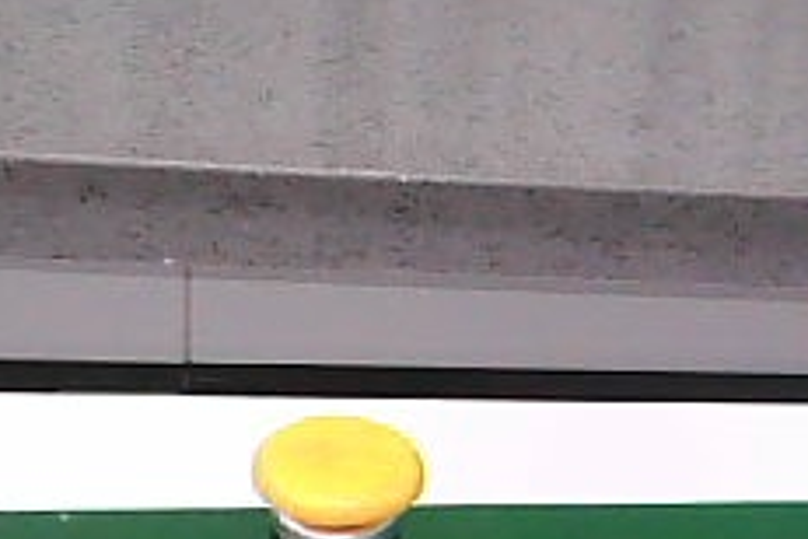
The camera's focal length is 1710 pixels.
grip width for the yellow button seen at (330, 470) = 3.8 centimetres
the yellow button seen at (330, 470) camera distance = 38.2 centimetres
